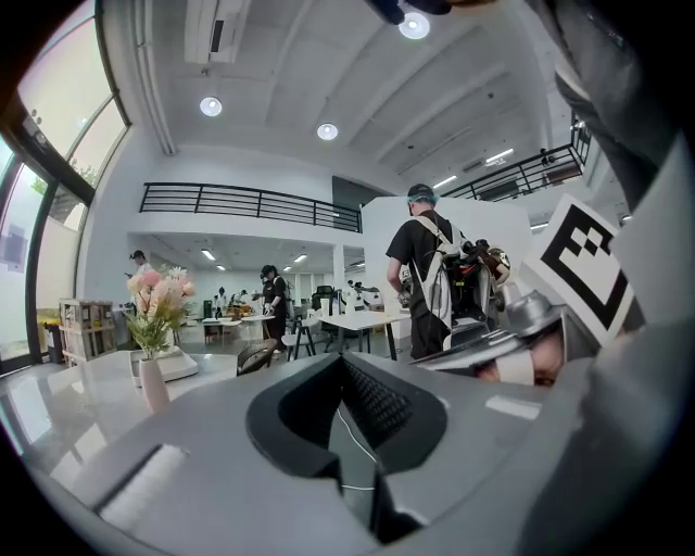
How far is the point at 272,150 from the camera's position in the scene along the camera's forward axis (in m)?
3.79

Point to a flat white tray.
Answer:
[177,367]

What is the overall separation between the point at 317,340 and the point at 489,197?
5.51 metres

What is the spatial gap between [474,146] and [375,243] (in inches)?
217.53

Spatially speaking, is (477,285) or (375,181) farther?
(375,181)

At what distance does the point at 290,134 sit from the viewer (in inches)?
159.25

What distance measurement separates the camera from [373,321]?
122.9 cm

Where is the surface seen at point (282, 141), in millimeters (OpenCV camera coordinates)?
(-1807, -3999, 3928)

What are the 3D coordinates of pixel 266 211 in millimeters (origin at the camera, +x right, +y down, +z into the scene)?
(-1941, -1622, 3771)

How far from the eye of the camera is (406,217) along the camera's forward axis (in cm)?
352.2

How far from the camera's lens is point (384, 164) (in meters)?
5.76

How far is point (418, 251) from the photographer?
0.81 meters

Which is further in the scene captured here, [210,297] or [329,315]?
[210,297]

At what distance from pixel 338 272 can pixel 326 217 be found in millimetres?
1654

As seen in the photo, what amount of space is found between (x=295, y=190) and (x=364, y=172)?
8.882 ft

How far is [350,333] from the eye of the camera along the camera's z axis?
340.7 cm

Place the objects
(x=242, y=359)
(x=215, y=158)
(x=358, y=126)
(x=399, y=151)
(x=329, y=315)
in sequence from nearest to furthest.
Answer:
(x=242, y=359) → (x=329, y=315) → (x=215, y=158) → (x=358, y=126) → (x=399, y=151)

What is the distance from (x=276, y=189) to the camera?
12.874 ft
